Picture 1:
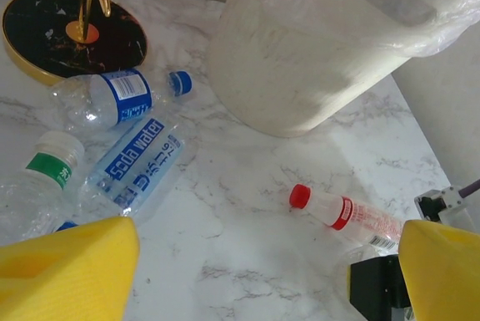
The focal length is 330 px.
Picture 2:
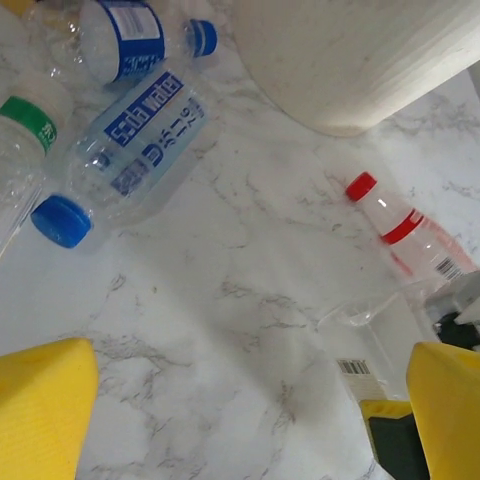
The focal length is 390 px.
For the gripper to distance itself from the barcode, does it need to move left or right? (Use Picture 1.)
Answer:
Right
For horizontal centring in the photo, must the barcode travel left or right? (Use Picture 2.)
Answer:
Left
